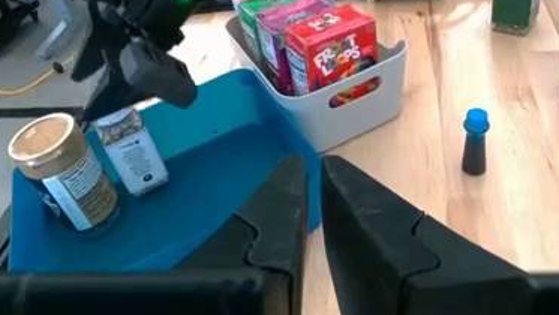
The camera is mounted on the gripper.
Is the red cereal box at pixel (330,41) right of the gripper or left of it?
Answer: right
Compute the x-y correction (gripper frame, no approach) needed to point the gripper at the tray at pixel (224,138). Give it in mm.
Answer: 62 left, then 171 down
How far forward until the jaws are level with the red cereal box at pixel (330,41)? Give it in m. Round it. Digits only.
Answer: 0.32
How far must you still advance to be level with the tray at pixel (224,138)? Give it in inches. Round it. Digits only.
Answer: 15
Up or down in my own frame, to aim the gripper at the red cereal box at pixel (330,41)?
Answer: down
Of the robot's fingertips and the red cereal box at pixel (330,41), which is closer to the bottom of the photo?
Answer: the robot's fingertips
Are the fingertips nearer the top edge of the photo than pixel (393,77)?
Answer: no
